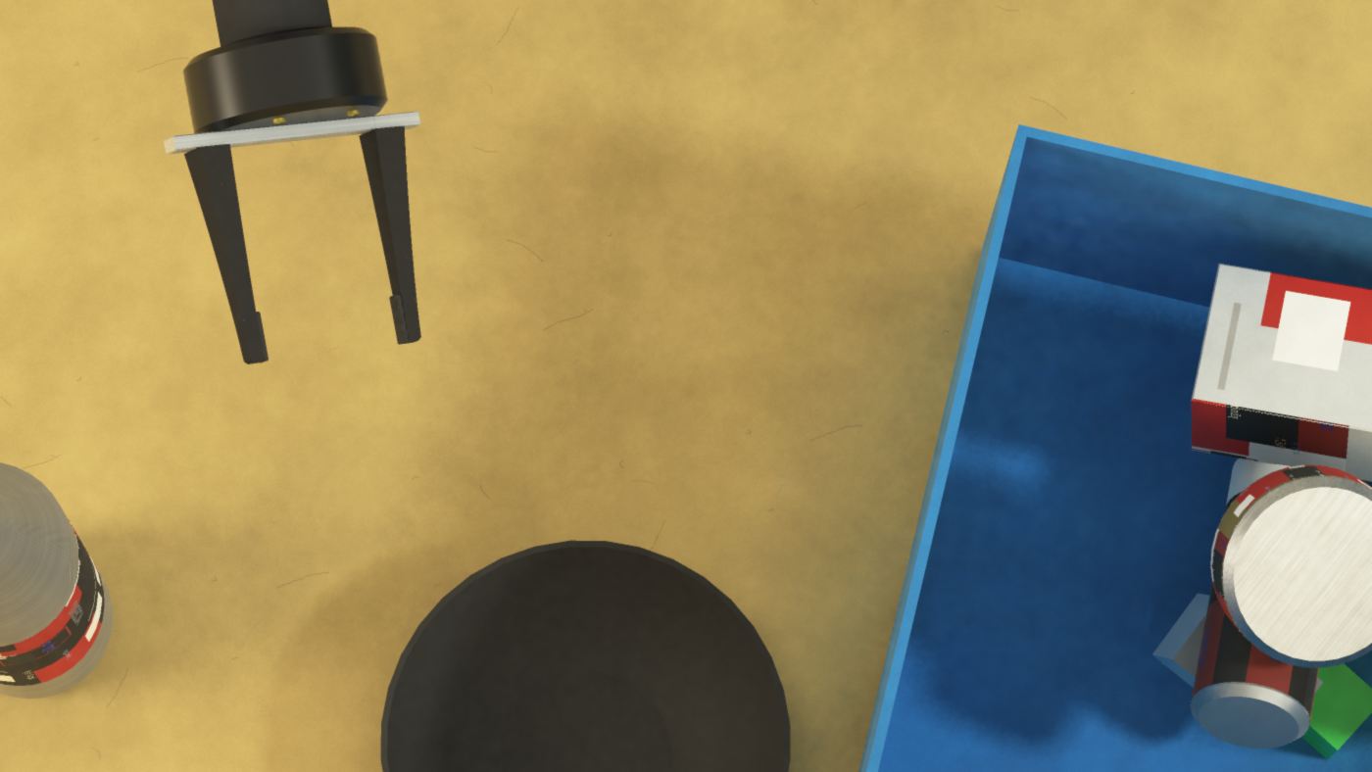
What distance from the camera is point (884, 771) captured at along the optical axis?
231.6 cm

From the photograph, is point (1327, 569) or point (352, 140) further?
point (352, 140)

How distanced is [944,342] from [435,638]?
28.5 centimetres

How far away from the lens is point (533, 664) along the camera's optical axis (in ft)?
7.62

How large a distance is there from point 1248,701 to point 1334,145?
1.095 ft

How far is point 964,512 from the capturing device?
92.24 inches

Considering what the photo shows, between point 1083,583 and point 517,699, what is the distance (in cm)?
27.1

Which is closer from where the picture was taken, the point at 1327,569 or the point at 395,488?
the point at 1327,569

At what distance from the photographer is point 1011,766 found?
7.604 ft

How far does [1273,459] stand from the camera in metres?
2.23

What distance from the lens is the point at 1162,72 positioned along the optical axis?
7.852ft

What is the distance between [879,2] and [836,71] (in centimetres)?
4.0

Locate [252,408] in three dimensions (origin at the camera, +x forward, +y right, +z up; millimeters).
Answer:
(2352, -205, -10)

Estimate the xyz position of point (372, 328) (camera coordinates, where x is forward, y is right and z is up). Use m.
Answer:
(2.361, -0.149, 0.027)

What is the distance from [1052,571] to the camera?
2.34m

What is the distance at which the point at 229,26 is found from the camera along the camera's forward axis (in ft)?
6.51
